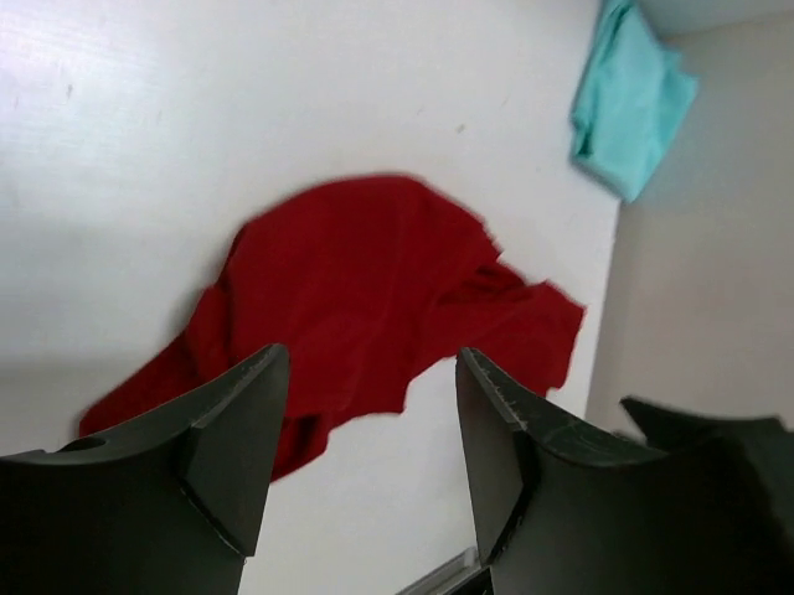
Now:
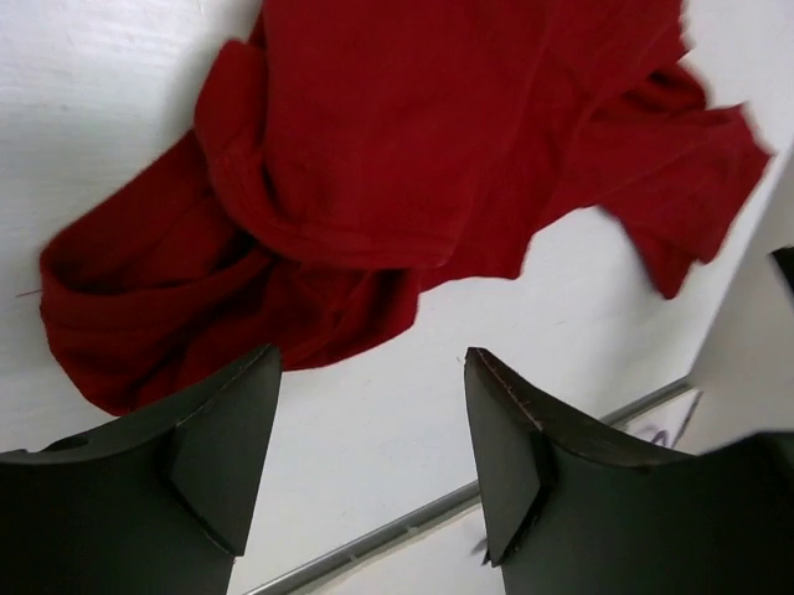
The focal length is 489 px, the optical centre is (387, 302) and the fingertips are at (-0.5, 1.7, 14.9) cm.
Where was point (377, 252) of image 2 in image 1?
[299, 405]
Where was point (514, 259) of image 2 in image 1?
[397, 400]
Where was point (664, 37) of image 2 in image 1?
[480, 247]
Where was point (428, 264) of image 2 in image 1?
[334, 409]
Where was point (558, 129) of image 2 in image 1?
[416, 312]
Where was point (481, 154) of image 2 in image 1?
[361, 336]
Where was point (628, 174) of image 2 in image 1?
[470, 335]
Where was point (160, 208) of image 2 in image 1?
[157, 388]
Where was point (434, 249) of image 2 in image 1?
[337, 399]
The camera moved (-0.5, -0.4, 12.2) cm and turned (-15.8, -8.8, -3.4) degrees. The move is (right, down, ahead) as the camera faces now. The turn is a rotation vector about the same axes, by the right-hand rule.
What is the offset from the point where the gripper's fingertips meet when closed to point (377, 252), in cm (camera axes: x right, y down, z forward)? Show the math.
In image 1: (299, 405)
Lens distortion: small
Without the rotation = (299, 405) rotated by (15.8, 8.8, 3.4) degrees = (375, 265)
Shift in y = 265 - 252 = 13 px
Pixels from centre = 265 - 302 = -37 px
Depth = (focal length · move down - pixels from centre · move ahead) / shift = (489 · (-0.4) - (-37) · 12.2) / 13 = (-195.6 - (-451.4)) / 13 = 255.8 / 13 = 19.7 cm
Right of the camera = (x - centre x) · depth / focal length = (377 - 387) · 19.7 / 489 = -0.4 cm
Down from the camera = (y - centre y) · depth / focal length = (252 - 302) · 19.7 / 489 = -2.0 cm
Offset = (right, down, depth) - fingertips = (-0.4, -2.0, 19.7) - (-0.5, 1.7, 14.9) = (0.1, -3.7, 4.8) cm
Would the fingertips close on that exact spot? no
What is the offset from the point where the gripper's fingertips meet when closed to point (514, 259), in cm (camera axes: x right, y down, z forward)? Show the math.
In image 1: (397, 400)
Lens distortion: small
Without the rotation = (397, 400) rotated by (15.8, 8.8, 3.4) degrees = (471, 267)
Shift in x = 471 - 514 = -43 px
Pixels from centre = 471 - 387 = 84 px
Depth = (focal length · move right - pixels from centre · move ahead) / shift = (489 · (-0.5) - 84 · 12.2) / (-43) = (-244.5 - 1024.8) / (-43) = -1269.3 / (-43) = 29.5 cm
Right of the camera = (x - centre x) · depth / focal length = (514 - 387) · 29.5 / 489 = 7.7 cm
Down from the camera = (y - centre y) · depth / focal length = (259 - 302) · 29.5 / 489 = -2.6 cm
Offset = (right, down, depth) - fingertips = (7.7, -2.6, 29.5) - (-0.5, 1.7, 14.9) = (8.2, -4.3, 14.6) cm
Would the fingertips close on that exact spot? no
